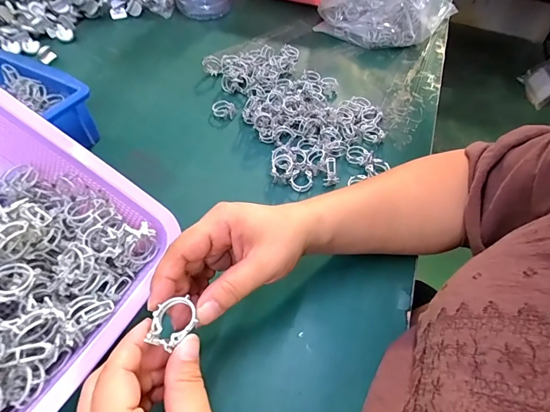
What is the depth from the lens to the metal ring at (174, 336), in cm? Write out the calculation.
Edges: (188, 295), (144, 342)
Real size parallel to the image plane ≈ 3.9 cm
Apparent size = √((188 − 144)² + (342 − 295)²) = 64 px
Focal length ≈ 350 px
Depth = focal length × real size ÷ apparent size = 350 × 3.9 ÷ 64 = 21.3 cm
